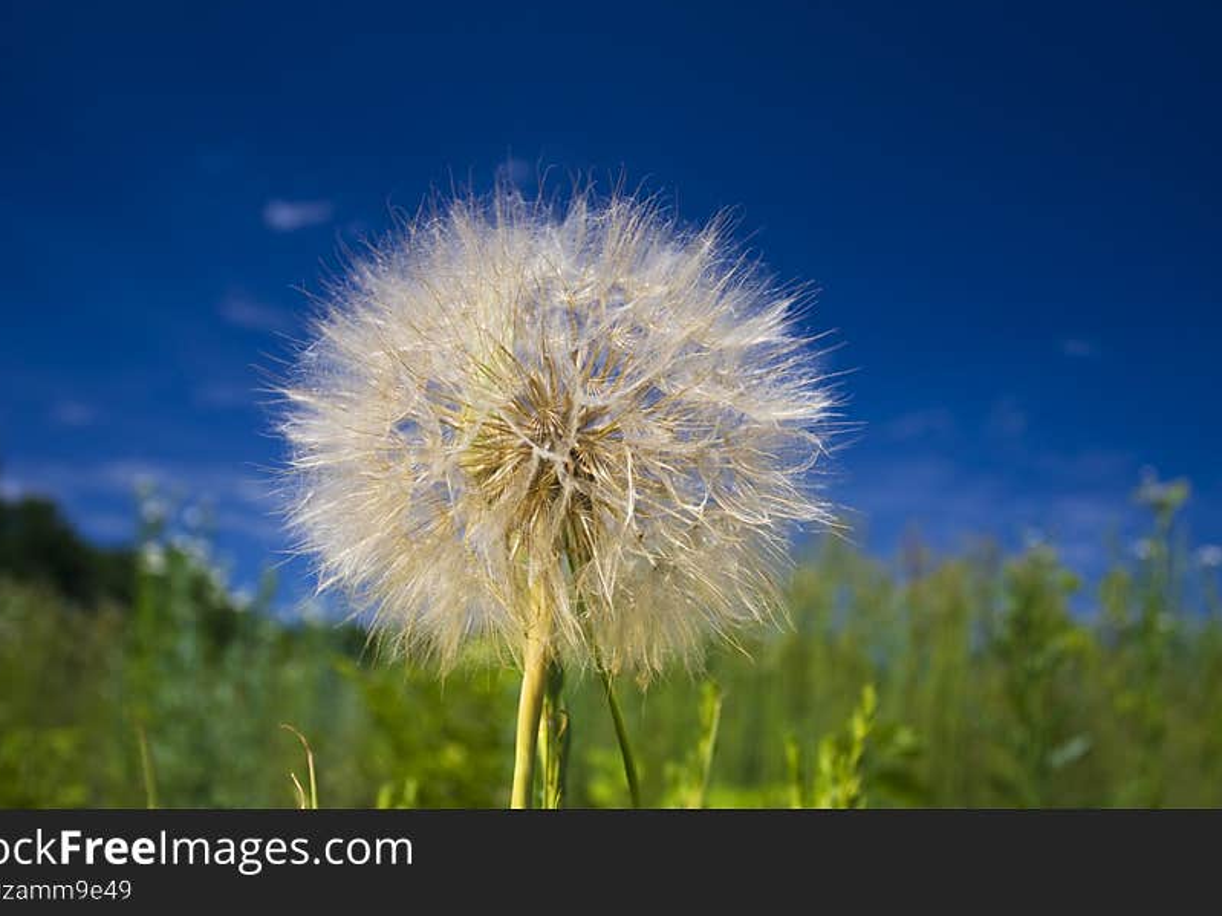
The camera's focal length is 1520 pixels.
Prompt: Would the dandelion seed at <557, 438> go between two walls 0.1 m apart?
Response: yes

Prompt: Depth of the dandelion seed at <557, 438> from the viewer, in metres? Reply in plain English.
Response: The dandelion seed at <557, 438> lies at roughly 0.23 m from the camera.

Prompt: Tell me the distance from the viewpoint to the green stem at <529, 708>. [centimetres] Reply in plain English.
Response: The range from the camera to the green stem at <529, 708> is 21 cm.

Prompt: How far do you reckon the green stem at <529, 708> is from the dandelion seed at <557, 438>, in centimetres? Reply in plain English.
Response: As the crow flies, the green stem at <529, 708> to the dandelion seed at <557, 438> is 5 cm.

